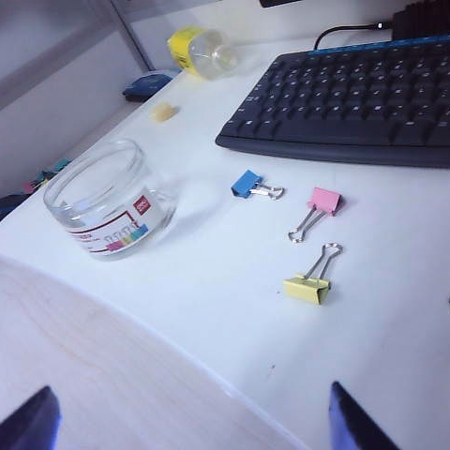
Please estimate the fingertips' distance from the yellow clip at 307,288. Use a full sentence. The separation between the fingertips and the yellow clip at 307,288 measures 17.3 cm.
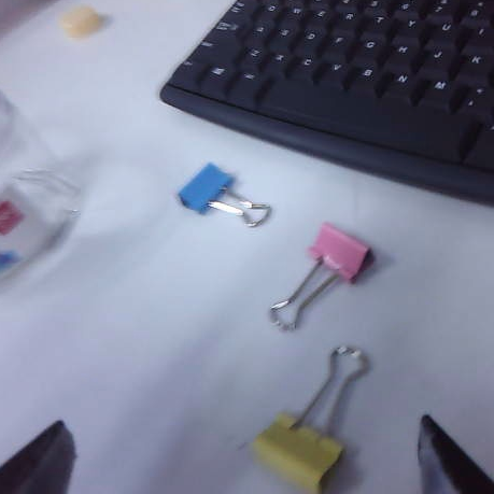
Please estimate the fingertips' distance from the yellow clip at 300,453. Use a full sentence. The separation between the fingertips and the yellow clip at 300,453 measures 7.1 cm.
